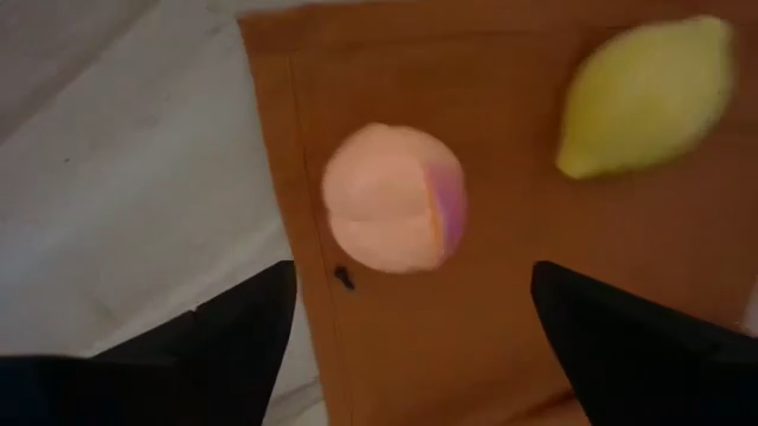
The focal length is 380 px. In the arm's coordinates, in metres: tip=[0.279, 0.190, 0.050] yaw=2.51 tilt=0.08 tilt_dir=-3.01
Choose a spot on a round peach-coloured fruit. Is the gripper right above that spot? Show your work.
Round peach-coloured fruit: pixel (393, 188)
Going straight down, the gripper lands at: (409, 257)
Gap right in the image ≈ -0.006 m
Gap up in the image ≈ 0.024 m
Image right, in the arm's axes = (cos(yaw), sin(yaw)) = (cos(2.51), sin(2.51)) = (-0.807, 0.590)
Image up, in the arm's axes = (-sin(yaw), cos(yaw)) = (-0.590, -0.807)
Move = gap right × image right + gap up × image up = -0.006 × (-0.807, 0.590) + 0.024 × (-0.590, -0.807) = (-0.009, -0.023) m
Target = tip + move = (0.279, 0.190) + (-0.009, -0.023) = (0.270, 0.167) m
Length of the move = √((-0.009)² + (-0.023)²) = 0.025 m
Lined up (within 0.02 m)? 0.025 ≥ 0.02, so no
